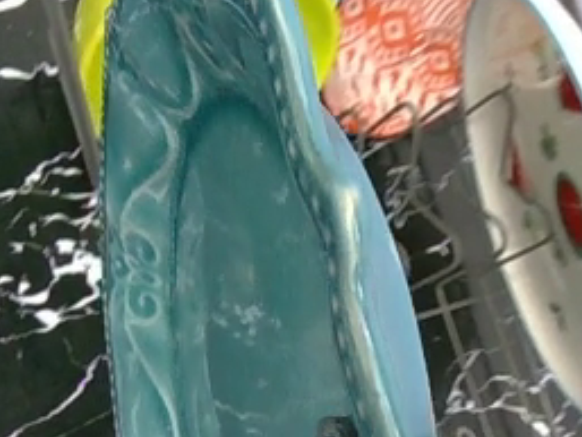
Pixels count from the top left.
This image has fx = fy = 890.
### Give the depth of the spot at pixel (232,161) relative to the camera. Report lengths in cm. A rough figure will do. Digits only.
19

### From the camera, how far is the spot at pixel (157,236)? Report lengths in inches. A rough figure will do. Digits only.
9

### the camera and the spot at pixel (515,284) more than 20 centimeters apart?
yes

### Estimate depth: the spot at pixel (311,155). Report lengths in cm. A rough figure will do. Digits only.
12

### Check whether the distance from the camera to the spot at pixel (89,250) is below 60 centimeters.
yes

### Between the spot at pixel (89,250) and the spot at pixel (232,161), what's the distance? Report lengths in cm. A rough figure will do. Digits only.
24

